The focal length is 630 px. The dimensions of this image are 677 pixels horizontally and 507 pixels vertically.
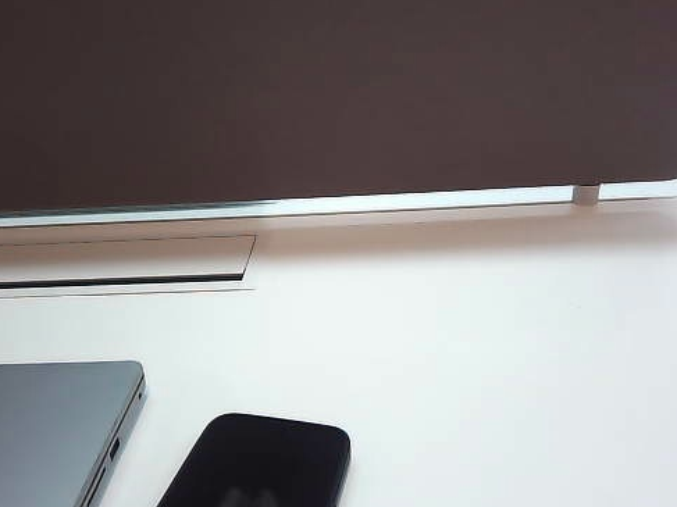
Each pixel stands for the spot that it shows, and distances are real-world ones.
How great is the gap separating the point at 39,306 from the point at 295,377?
23.7cm

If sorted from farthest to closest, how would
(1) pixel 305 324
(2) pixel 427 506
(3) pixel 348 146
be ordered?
(3) pixel 348 146, (1) pixel 305 324, (2) pixel 427 506

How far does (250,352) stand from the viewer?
425mm

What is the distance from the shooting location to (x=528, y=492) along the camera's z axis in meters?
0.306

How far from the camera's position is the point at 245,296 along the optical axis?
0.496 meters

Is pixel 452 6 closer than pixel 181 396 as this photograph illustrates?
No

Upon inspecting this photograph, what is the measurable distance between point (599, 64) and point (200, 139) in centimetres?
35.8

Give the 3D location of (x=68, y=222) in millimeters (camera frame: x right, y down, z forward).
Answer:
(-284, -32, 657)

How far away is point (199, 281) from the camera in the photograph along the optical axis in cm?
52.4

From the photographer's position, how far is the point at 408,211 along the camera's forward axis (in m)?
0.641

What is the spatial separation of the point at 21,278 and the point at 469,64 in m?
0.432

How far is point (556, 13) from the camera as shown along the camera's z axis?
1.768 ft

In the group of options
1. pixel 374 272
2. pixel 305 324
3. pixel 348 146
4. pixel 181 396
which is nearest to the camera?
pixel 181 396

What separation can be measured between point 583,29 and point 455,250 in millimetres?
211

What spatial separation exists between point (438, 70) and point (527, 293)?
213 millimetres

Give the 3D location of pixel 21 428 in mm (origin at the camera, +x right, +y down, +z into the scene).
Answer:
(-171, 94, 332)

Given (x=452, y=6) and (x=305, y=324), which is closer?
(x=305, y=324)

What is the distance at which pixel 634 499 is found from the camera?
0.984 ft

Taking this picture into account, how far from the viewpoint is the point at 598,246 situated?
547mm

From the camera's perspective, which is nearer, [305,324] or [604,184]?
[305,324]

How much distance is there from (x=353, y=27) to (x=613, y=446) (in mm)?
383

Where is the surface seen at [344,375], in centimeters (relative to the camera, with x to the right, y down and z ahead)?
(0.3, 7.7, 39.6)

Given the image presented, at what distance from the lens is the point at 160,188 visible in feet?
2.031
